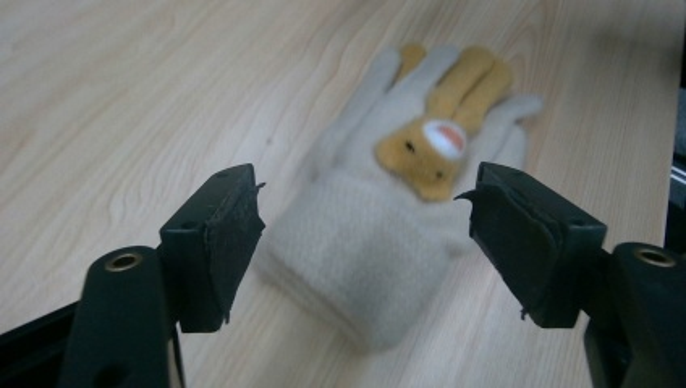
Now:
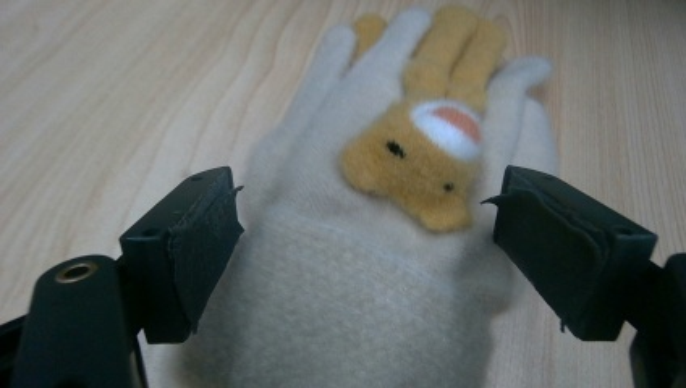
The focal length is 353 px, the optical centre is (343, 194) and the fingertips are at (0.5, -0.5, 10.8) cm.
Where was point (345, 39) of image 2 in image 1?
[392, 61]
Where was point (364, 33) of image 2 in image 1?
[407, 58]
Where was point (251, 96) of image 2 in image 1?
[318, 93]
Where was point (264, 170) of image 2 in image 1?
[328, 147]
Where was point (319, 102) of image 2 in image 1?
[368, 108]
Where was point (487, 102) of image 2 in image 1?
[483, 125]
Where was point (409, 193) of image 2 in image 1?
[414, 175]
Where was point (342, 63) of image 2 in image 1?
[387, 80]
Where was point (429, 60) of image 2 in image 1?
[447, 89]
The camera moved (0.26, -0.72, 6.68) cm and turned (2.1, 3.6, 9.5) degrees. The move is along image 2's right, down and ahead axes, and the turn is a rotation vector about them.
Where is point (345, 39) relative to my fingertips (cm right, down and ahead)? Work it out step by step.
In image 1: (392, 61)
Lens distortion: small
Without the rotation = (392, 61) rotated by (-2.1, -3.6, -9.5) degrees = (348, 72)
Parallax in y = 72 - 39 = 33 px
Pixels from centre = 72 - 194 = -122 px
Depth = (focal length * move down - pixels from centre * move ahead) / parallax = (353 * (-0.72) - (-122) * 6.68) / 33 = (-254.16 - (-814.96)) / 33 = 560.8 / 33 = 17.0 cm
Right of the camera = (x - centre x) * depth / focal length = (345 - 343) * 17.0 / 353 = 0.1 cm
Down from the camera = (y - centre y) * depth / focal length = (39 - 194) * 17.0 / 353 = -7.5 cm
From the fingertips = (right, down, depth) - fingertips = (0.1, -7.5, 17.0) - (0.5, -0.5, 10.8) = (-0.4, -7.0, 6.2) cm
Is that point where the fingertips would close? no
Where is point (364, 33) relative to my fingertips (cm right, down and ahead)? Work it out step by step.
In image 1: (407, 58)
Lens distortion: small
Without the rotation = (407, 58) rotated by (-2.1, -3.6, -9.5) degrees = (362, 67)
Parallax in y = 67 - 33 = 34 px
Pixels from centre = 67 - 194 = -127 px
Depth = (focal length * move down - pixels from centre * move ahead) / parallax = (353 * (-0.72) - (-127) * 6.68) / 34 = (-254.16 - (-848.36)) / 34 = 594.2 / 34 = 17.5 cm
Right of the camera = (x - centre x) * depth / focal length = (364 - 343) * 17.5 / 353 = 1.0 cm
Down from the camera = (y - centre y) * depth / focal length = (33 - 194) * 17.5 / 353 = -8.0 cm
From the fingertips = (right, down, depth) - fingertips = (1.0, -8.0, 17.5) - (0.5, -0.5, 10.8) = (0.5, -7.5, 6.7) cm
Is that point where the fingertips would close? no
